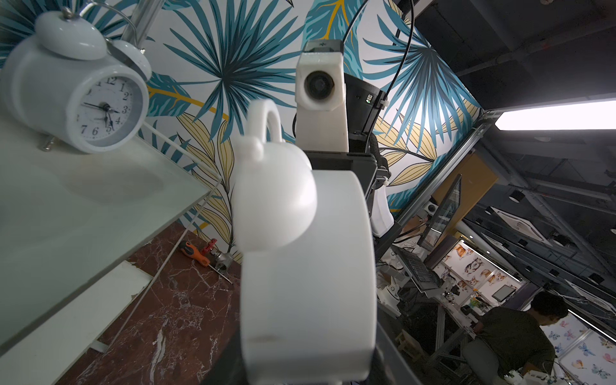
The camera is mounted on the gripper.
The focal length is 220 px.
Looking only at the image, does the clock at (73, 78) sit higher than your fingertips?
Yes
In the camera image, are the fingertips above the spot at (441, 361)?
Yes
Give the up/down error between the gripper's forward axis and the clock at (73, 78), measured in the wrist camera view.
Up 86 mm
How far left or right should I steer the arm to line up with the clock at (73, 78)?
Left 172 mm
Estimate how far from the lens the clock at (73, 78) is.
Approximately 158 mm
